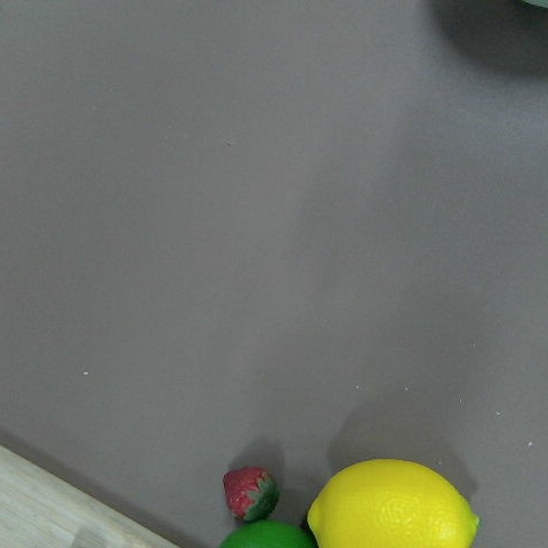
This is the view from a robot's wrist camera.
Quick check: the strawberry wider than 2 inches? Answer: no
